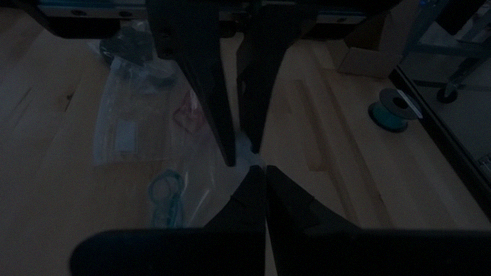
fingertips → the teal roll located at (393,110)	35 centimeters
